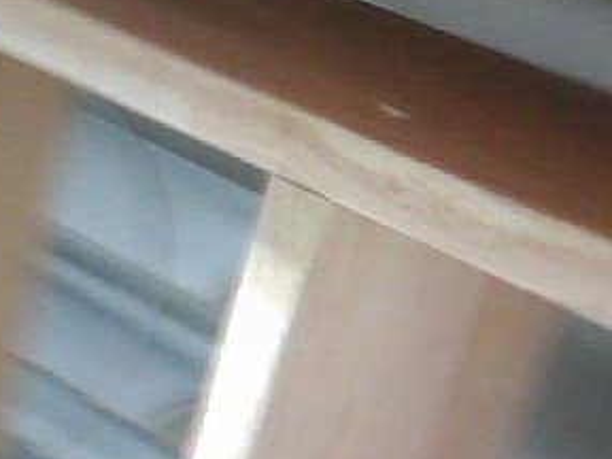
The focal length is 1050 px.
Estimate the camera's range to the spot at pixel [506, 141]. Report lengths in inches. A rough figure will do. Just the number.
10
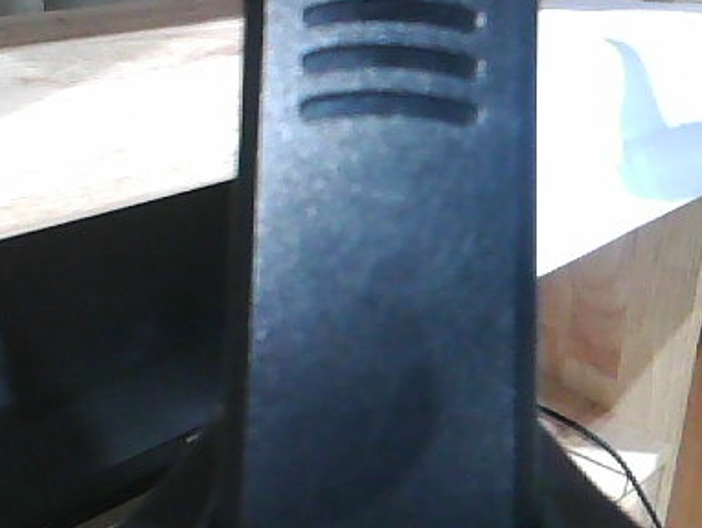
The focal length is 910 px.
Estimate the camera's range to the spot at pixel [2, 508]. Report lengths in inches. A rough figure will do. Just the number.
25
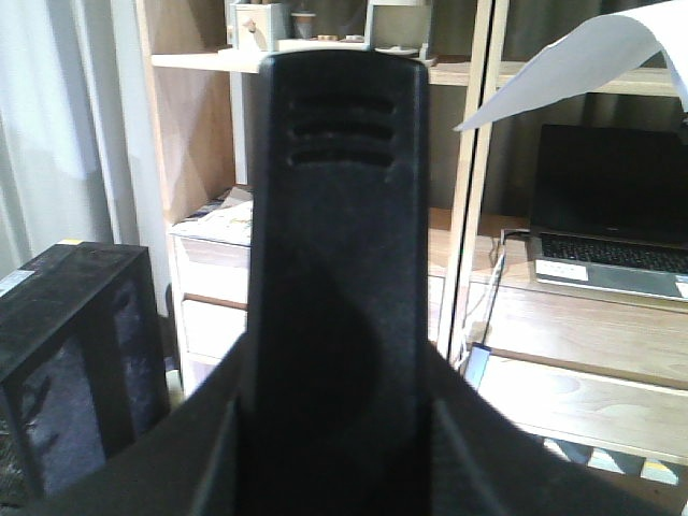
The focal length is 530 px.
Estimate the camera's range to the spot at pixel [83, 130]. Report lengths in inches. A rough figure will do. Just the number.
57
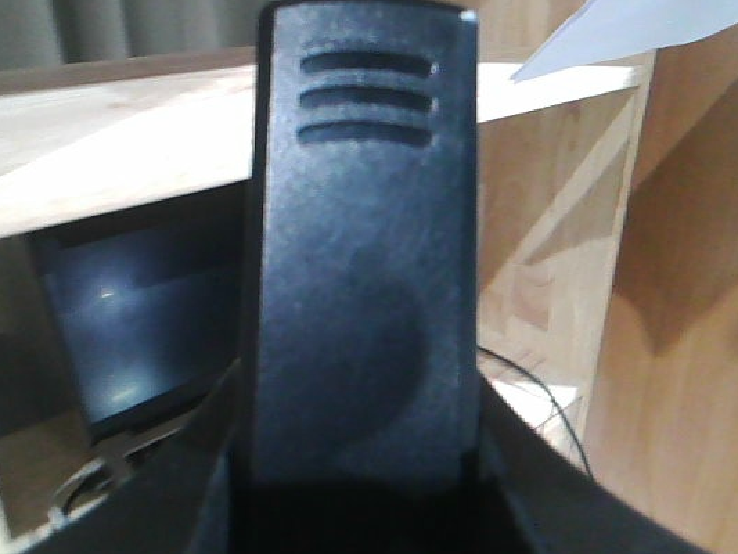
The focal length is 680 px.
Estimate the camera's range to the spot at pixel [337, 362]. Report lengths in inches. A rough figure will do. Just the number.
3
